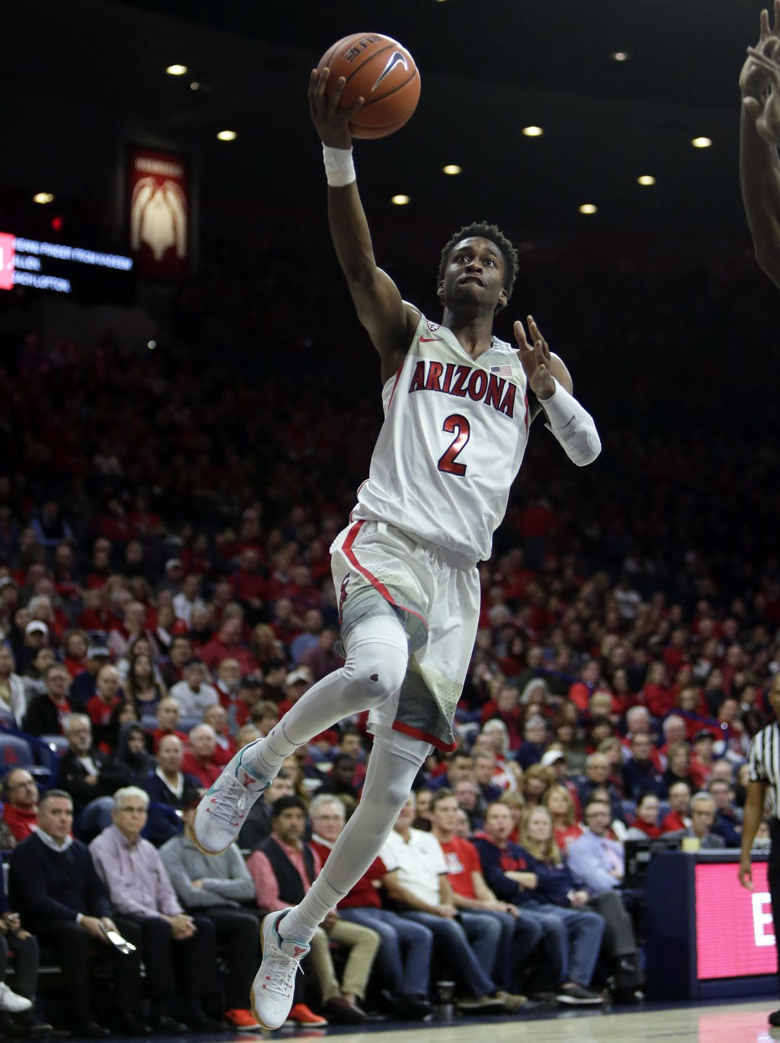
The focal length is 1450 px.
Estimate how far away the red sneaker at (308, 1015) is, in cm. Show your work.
Edge pixels: (291, 1008), (327, 1025)
Physical size across the line of sight ~ 22.2 cm
Size in pixels = sqrt((327 - 291)**2 + (1025 - 1008)**2) = 40 px
Distance = focal length * physical size / size in pixels = 1450 * 22.2 / 40 = 804.8 cm
